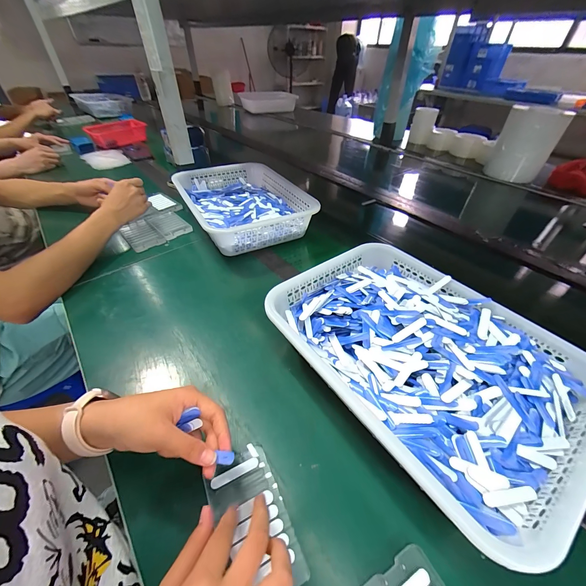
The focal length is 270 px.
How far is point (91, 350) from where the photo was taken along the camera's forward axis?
0.42 meters

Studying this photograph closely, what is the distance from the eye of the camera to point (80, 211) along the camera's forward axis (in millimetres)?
721

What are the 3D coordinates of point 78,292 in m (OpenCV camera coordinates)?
(-0.393, 0.000, 0.493)

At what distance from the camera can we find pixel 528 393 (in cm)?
28.9

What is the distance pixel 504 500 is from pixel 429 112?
1389 mm

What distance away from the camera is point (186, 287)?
522 mm

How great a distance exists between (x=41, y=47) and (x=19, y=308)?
2.17 m

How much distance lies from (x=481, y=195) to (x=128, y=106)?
5.831ft

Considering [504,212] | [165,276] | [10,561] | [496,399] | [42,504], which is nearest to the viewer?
[10,561]

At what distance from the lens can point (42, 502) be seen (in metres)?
0.19

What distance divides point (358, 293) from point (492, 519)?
0.900 feet

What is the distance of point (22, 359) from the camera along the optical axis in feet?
1.93

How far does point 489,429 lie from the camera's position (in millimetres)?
269

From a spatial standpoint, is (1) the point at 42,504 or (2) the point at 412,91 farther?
(2) the point at 412,91

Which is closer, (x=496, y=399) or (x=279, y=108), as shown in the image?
(x=496, y=399)

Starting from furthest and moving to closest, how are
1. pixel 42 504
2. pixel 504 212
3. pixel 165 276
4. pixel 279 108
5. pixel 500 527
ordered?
pixel 279 108
pixel 504 212
pixel 165 276
pixel 500 527
pixel 42 504

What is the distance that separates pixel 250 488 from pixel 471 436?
229 millimetres

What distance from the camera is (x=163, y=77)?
0.59m

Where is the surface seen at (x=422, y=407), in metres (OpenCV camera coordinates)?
(0.141, 0.125, 0.293)

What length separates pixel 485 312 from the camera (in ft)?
1.21

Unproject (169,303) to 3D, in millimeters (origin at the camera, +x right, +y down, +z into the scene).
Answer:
(-224, 18, 490)

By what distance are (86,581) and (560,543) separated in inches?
14.19

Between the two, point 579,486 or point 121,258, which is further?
point 121,258
